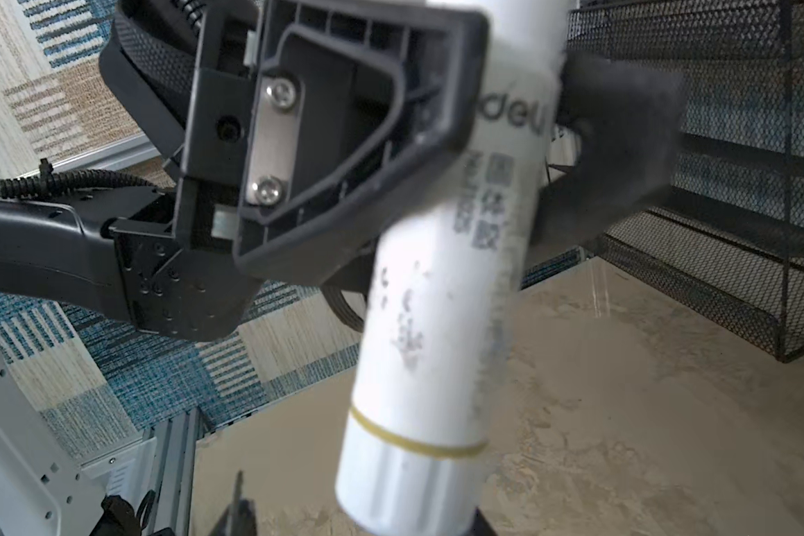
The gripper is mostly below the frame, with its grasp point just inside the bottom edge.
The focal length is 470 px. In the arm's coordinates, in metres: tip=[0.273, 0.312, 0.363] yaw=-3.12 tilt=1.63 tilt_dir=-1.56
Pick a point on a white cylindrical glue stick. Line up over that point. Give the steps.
White cylindrical glue stick: pixel (435, 346)
Where the gripper would land: below the picture
Gap right in the picture ≈ 0.026 m
Gap up in the picture ≈ -0.008 m (as if seen from straight overhead; perspective puts the point's pixel above the landing spot)
Picture right, in the arm's axes = (cos(yaw), sin(yaw)) = (cos(-3.12), sin(-3.12)) = (-1.000, -0.022)
Picture up, in the arm's axes = (-sin(yaw), cos(yaw)) = (0.022, -1.000)
Move = gap right × picture right + gap up × picture up = 0.026 × (-1.000, -0.022) + (-0.008) × (0.022, -1.000) = (-0.026, 0.007) m
New position = tip + move = (0.273, 0.312) + (-0.026, 0.007) = (0.247, 0.319) m
Distance to move = √((-0.026)² + 0.007²) = 0.027 m
Already lined up (within 0.02 m)? 0.027 ≥ 0.02, so no
